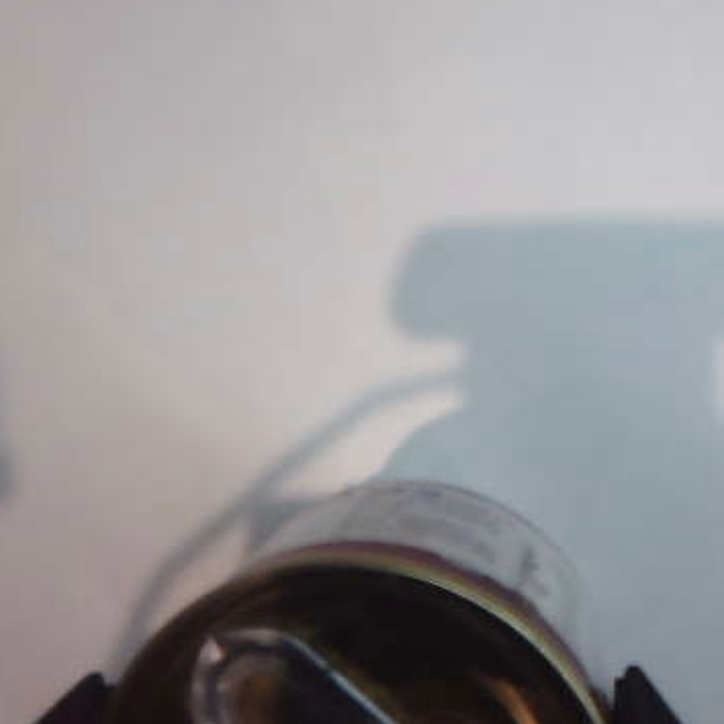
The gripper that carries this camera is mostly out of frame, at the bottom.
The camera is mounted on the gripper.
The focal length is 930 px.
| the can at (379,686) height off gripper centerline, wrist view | 0.8 cm up. |
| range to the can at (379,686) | 8.8 cm. |
